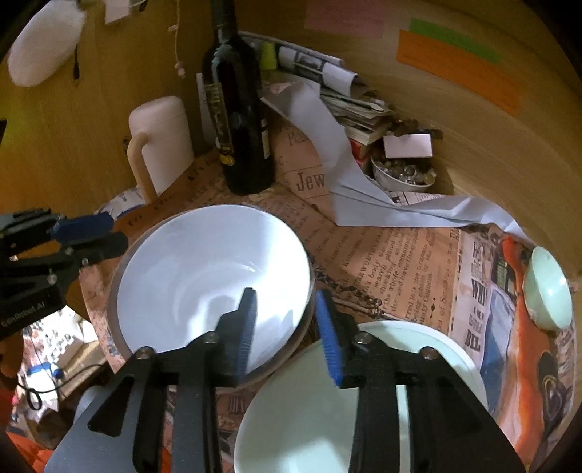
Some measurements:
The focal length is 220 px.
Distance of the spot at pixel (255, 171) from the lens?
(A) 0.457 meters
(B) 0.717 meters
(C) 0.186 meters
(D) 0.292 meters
D
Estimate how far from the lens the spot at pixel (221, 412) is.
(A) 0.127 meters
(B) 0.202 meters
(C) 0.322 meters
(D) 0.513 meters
A
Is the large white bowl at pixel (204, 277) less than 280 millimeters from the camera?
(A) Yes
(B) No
A
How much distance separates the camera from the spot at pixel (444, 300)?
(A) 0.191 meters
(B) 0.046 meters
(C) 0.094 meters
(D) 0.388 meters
A
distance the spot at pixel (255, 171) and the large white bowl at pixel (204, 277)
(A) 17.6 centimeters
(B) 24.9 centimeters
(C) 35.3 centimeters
A
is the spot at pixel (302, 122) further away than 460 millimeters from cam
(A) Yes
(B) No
B
